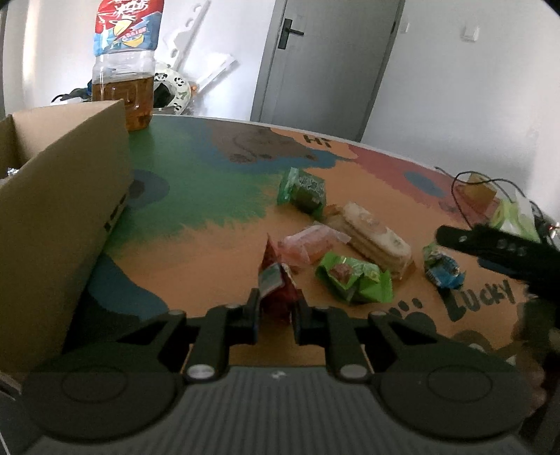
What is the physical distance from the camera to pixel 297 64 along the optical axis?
4.982 feet

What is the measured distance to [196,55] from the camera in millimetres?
1406

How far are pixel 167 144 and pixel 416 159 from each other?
4.343 feet

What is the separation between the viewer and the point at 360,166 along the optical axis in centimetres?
40.9

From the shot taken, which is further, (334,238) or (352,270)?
(334,238)

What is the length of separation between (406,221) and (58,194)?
13.62 inches

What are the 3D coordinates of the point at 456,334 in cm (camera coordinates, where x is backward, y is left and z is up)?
(-18.1, -16.1, -9.0)

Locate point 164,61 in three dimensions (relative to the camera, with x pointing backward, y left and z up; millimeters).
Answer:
(-1336, 755, 1148)

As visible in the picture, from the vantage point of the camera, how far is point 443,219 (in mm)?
339

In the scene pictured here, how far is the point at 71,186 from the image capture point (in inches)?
4.33

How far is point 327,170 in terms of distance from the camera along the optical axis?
1.192ft

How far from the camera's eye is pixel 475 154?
818mm

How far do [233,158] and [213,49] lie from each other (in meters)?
1.598

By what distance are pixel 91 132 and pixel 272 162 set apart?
9.82 inches

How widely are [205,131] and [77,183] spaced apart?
0.311m

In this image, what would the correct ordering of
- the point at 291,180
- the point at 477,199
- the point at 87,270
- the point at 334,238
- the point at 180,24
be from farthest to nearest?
the point at 180,24 > the point at 477,199 > the point at 291,180 > the point at 334,238 > the point at 87,270

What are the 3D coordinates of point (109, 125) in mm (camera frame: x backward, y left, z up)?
(-144, 119, 76)

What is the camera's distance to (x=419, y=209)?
34.4 centimetres

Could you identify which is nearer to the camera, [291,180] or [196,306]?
[196,306]

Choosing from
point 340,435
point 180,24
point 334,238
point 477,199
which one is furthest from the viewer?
point 180,24

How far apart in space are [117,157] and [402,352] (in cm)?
21.1

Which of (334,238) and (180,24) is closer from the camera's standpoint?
(334,238)

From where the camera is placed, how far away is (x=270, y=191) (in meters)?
0.288
